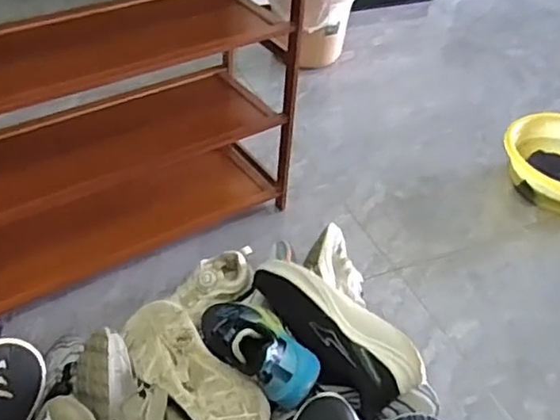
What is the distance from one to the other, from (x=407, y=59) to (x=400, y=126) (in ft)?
0.99

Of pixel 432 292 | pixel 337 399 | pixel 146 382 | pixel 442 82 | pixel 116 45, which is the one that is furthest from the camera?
pixel 442 82

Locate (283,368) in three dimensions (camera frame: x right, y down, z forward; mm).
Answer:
(5, 207, 791)

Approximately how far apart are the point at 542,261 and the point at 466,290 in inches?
8.56

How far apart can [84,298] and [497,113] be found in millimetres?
1112

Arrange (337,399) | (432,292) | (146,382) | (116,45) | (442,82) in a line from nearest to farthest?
(337,399)
(146,382)
(116,45)
(432,292)
(442,82)

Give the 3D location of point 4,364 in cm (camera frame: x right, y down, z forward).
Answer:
(-33.4, 18.7, 73.5)

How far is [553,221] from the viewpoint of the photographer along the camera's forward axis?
1.29 metres

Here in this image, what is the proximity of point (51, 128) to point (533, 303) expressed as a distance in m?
0.91

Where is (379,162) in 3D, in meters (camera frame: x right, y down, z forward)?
(0.234, -0.110, 1.441)

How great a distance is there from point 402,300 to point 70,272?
607mm

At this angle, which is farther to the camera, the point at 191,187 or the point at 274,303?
the point at 191,187

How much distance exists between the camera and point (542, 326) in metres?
1.07

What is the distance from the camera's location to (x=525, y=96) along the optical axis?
1708 mm

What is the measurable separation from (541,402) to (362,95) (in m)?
0.92

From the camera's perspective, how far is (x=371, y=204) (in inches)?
52.62

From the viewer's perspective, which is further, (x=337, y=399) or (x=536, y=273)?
(x=536, y=273)

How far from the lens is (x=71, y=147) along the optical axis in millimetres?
1100

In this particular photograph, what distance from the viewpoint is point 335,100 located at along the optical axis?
5.397 feet

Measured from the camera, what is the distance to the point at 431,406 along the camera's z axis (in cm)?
88.3

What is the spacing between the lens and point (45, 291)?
1.09 metres

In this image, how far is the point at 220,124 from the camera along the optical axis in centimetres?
122.0
